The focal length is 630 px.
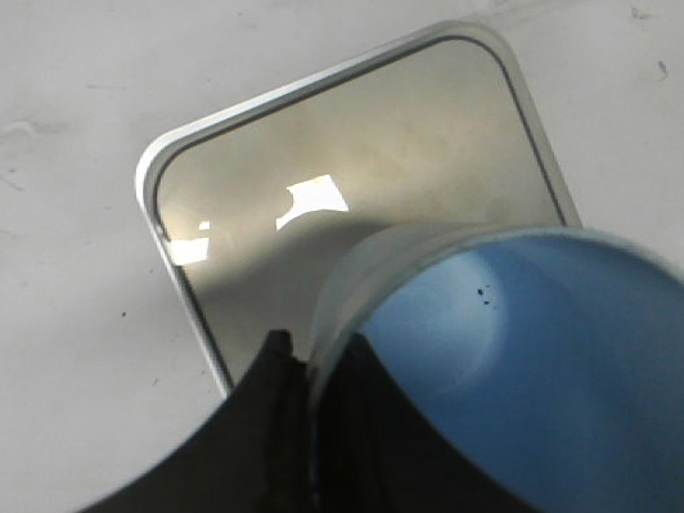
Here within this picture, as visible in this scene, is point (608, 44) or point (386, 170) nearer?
point (386, 170)

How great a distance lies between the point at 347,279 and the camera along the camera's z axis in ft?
0.627

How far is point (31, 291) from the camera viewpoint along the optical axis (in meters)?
0.241

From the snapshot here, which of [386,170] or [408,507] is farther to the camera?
[386,170]

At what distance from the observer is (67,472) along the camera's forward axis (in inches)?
9.73

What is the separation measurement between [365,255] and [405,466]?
0.419 feet

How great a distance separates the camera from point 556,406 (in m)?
0.173

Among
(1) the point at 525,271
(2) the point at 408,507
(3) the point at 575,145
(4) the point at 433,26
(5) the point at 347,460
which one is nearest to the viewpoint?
(2) the point at 408,507

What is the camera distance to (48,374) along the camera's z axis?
0.244 metres

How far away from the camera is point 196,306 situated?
0.215 m

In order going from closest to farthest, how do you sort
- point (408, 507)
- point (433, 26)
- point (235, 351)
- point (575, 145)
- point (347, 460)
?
point (408, 507)
point (347, 460)
point (235, 351)
point (433, 26)
point (575, 145)

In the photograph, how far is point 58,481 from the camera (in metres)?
0.247

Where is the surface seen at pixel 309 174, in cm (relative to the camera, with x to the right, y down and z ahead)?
(-1.1, -2.8, 21.5)

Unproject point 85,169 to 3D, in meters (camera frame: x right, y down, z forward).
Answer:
(-0.099, -0.034, 0.241)

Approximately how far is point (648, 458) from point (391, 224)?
0.350 feet

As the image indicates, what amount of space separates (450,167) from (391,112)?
2.9 centimetres

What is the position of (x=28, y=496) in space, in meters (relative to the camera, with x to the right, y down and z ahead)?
(-0.121, 0.093, 0.245)

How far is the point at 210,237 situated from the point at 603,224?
0.170 m

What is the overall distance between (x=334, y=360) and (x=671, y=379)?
0.084 m

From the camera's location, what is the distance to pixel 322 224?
21.7cm

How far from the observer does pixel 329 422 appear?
0.105 meters

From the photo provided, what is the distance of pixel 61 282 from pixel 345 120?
0.127 m
